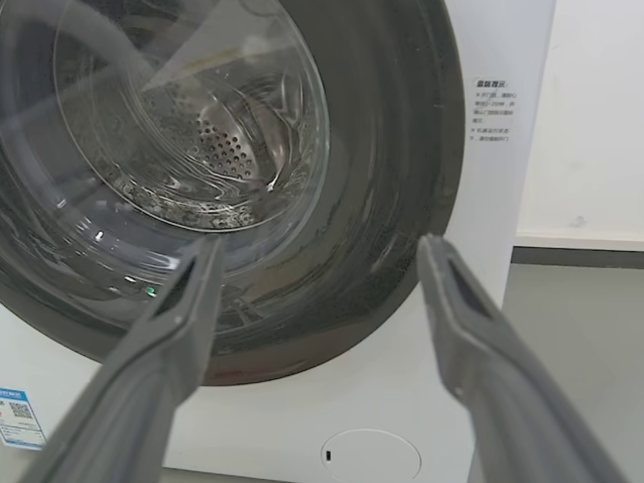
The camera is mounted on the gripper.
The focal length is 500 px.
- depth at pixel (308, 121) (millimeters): 407
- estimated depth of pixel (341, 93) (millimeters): 359
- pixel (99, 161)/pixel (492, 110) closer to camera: pixel (492, 110)
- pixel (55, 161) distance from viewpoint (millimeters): 477
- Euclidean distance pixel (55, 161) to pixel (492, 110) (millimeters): 402
